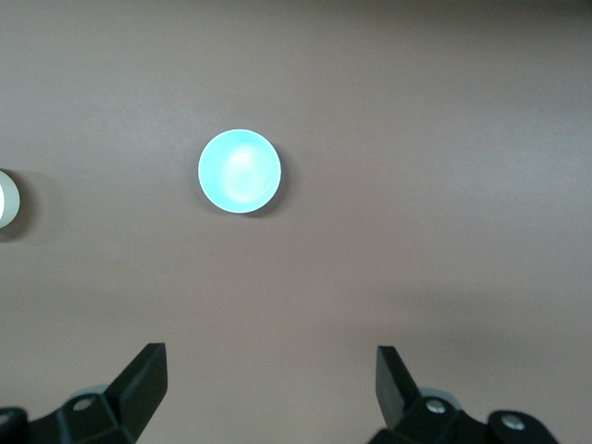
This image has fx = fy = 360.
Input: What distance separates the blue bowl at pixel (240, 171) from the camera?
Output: That's 22.0 inches.
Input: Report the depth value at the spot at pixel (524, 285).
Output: About 22.1 inches from the camera.
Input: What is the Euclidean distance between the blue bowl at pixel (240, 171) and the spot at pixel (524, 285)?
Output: Looks like 19.0 inches.
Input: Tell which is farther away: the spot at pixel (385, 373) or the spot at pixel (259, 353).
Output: The spot at pixel (259, 353) is more distant.
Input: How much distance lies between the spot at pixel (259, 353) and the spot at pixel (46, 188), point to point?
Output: I get 17.1 inches.
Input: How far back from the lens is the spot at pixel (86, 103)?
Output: 21.9 inches from the camera.
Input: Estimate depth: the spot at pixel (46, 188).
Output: Roughly 22.4 inches.
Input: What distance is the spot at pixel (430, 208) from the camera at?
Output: The spot at pixel (430, 208) sits about 21.9 inches away.
